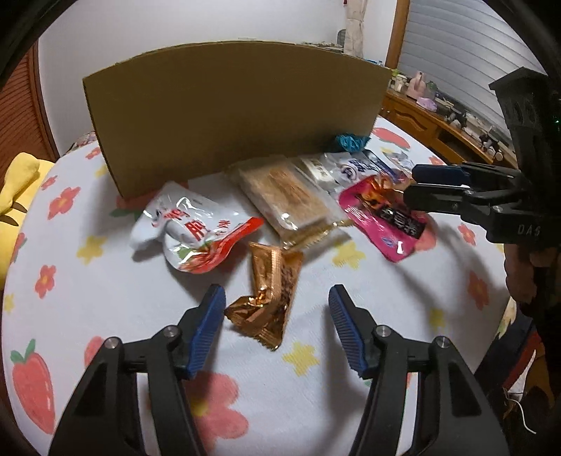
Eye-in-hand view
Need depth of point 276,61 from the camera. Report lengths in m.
0.13
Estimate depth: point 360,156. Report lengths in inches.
9
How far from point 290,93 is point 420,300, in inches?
8
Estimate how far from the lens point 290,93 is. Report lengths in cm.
16
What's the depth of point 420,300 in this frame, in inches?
5
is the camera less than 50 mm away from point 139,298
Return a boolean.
false
